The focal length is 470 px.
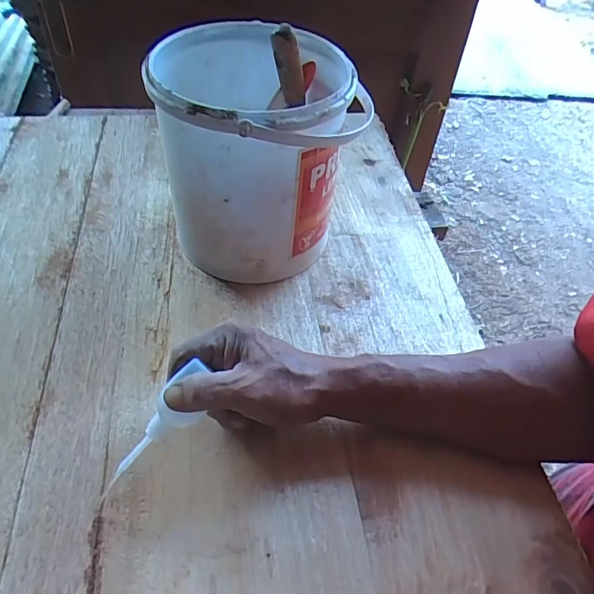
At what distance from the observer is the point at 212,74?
0.483m

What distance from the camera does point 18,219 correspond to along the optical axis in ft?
1.766

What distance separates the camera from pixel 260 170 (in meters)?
0.390

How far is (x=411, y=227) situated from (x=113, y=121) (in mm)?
457

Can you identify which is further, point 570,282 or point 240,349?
point 570,282

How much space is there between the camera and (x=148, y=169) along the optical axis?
60.9cm

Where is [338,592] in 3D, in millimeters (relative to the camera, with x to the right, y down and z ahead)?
(28, 202, 319)

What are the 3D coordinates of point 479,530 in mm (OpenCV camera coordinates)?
(136, 174, 348)

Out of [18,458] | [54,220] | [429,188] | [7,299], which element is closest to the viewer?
[18,458]

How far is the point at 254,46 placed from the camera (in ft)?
1.559

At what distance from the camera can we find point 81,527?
335 mm

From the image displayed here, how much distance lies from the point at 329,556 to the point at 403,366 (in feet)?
0.482

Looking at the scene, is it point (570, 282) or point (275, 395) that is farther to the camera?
point (570, 282)

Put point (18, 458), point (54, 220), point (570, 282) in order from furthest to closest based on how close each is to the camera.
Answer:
point (570, 282), point (54, 220), point (18, 458)

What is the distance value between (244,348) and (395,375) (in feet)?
0.383

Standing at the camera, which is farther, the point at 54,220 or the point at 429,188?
the point at 429,188

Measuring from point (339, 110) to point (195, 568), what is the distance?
1.186ft

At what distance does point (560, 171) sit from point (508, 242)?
2.397ft

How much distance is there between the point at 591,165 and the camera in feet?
7.870

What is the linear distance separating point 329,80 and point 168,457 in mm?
373

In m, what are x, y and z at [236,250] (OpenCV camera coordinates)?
(-0.059, -0.046, 0.457)

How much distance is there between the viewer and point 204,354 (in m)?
0.352

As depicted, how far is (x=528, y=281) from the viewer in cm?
175.9
